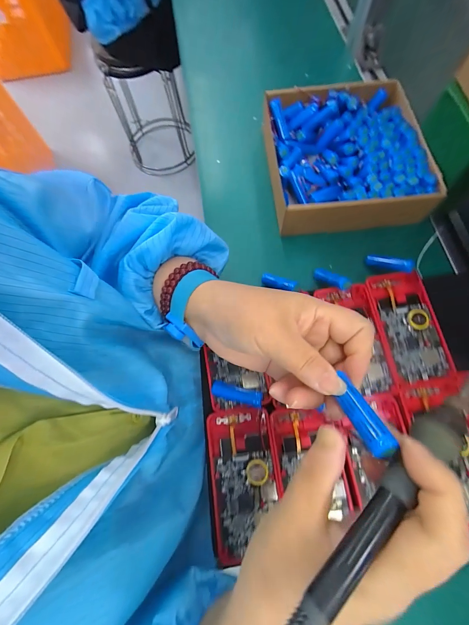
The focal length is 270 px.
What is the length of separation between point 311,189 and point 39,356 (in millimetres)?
361

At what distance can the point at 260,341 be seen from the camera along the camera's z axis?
16.9cm

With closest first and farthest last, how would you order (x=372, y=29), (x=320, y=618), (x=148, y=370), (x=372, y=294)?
(x=320, y=618) < (x=148, y=370) < (x=372, y=294) < (x=372, y=29)

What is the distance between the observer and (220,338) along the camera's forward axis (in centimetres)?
19.5

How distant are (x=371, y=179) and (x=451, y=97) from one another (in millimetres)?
107

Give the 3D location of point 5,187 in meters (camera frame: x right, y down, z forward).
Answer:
(-0.158, -0.086, 0.186)

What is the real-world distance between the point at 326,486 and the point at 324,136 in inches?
16.58

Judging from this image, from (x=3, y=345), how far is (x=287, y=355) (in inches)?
5.86

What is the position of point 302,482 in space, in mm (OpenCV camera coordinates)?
(37, 92, 146)

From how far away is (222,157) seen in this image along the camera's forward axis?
1585mm

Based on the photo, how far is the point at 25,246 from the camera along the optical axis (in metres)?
0.17

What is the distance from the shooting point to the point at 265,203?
1.64 meters

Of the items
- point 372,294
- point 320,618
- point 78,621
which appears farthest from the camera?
point 372,294

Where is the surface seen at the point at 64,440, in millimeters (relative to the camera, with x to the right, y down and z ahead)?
(-107, 81, 171)

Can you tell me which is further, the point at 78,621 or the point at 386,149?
the point at 386,149

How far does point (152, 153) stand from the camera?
1.46 metres

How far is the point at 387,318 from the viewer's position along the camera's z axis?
0.30 metres

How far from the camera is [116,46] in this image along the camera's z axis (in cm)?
89.9

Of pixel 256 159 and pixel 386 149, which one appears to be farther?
pixel 256 159

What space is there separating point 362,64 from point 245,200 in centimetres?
126.0

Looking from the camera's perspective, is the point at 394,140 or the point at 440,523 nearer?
the point at 440,523

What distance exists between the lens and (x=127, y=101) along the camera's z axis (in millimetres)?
1311

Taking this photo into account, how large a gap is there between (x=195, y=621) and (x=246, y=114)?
1.55 meters
